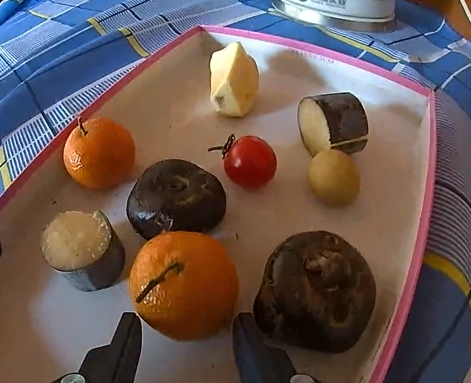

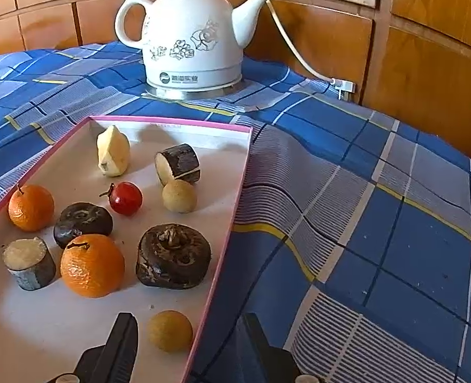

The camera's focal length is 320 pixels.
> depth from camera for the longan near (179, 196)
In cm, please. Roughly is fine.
About 24 cm.
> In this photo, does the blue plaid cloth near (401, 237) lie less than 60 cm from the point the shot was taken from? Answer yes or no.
Yes.
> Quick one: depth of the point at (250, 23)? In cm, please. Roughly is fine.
About 41 cm.
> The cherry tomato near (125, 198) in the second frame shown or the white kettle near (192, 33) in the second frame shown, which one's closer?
The cherry tomato.
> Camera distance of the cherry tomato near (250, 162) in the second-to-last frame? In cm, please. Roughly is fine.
About 15 cm.
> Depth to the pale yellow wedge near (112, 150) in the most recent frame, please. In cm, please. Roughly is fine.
About 27 cm.
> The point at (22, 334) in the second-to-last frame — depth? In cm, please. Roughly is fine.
About 12 cm.
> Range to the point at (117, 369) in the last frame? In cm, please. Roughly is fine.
About 8 cm.
